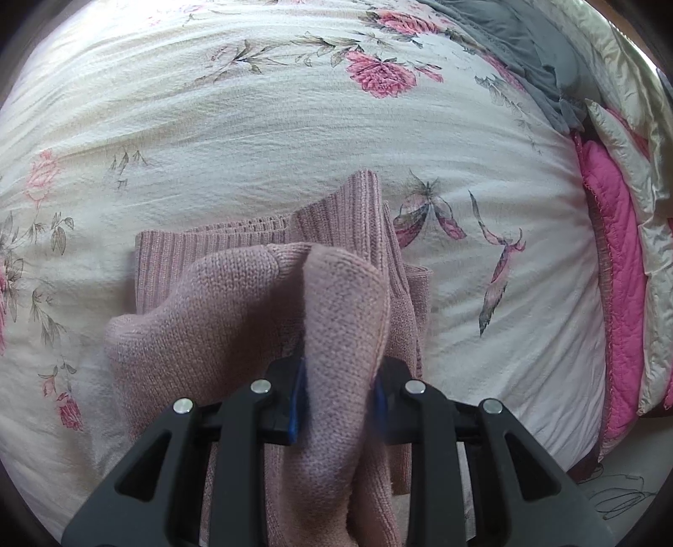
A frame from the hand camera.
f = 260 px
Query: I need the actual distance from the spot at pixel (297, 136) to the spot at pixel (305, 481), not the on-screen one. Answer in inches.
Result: 9.4 in.
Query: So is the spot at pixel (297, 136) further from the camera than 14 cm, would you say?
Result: Yes.
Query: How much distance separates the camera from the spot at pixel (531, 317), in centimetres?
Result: 25.0 cm.
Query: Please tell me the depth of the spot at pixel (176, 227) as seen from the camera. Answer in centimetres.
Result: 17.7 cm.
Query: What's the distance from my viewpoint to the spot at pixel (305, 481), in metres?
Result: 0.075 m.
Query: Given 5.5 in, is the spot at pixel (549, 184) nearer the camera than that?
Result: No.
